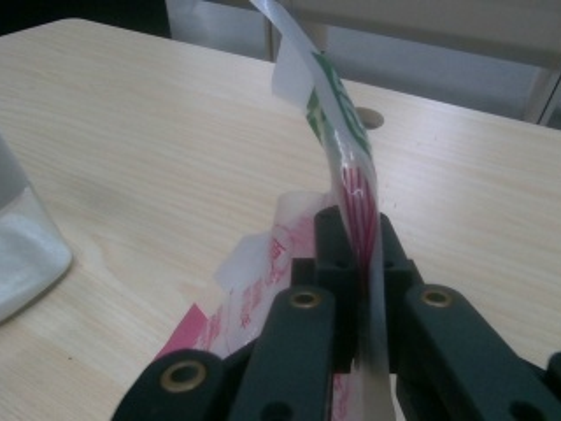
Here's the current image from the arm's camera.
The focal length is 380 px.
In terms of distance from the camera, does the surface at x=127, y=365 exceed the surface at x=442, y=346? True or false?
true
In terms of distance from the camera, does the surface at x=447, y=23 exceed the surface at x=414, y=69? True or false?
false
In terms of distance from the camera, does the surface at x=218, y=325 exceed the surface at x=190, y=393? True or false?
true
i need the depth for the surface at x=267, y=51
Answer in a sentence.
The surface at x=267, y=51 sits about 71.1 inches away.
